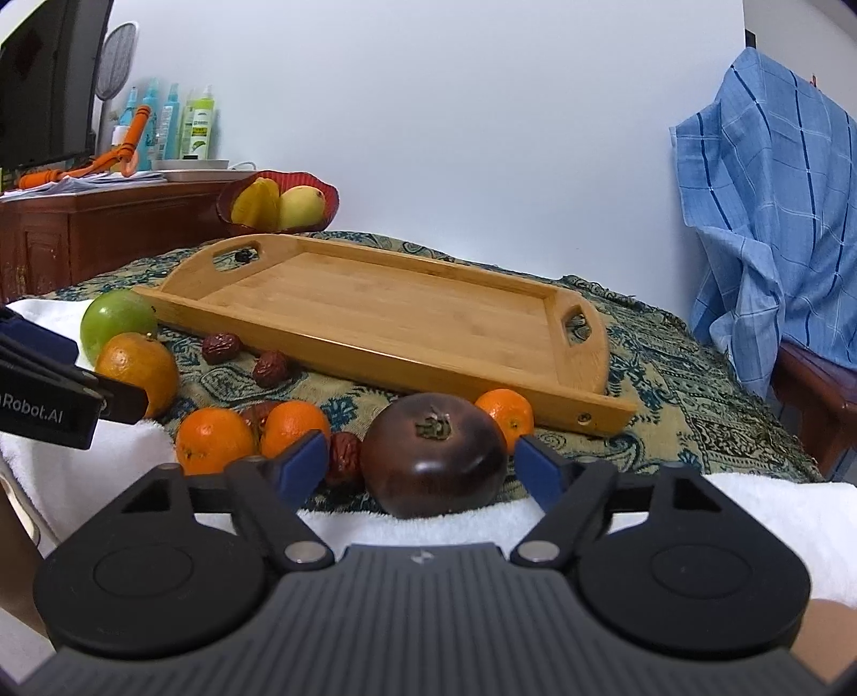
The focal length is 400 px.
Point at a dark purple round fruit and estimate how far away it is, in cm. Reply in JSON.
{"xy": [433, 455], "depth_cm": 15.5}
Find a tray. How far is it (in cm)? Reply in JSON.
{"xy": [391, 320], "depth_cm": 32.4}
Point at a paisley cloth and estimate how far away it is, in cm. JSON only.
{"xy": [697, 419], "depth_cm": 26.6}
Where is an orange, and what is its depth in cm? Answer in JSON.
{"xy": [135, 358], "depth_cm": 17.0}
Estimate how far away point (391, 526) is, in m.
0.14
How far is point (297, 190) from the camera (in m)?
0.59
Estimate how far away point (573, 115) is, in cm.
67.2
